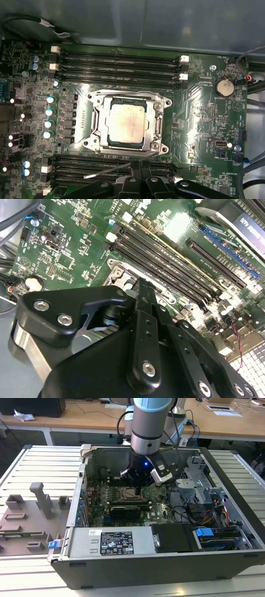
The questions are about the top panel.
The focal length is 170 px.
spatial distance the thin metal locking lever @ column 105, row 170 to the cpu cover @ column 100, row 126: 5 centimeters
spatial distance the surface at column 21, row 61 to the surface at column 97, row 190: 19 centimeters
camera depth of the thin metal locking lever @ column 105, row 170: 20 centimeters
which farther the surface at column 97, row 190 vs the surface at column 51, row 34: the surface at column 51, row 34
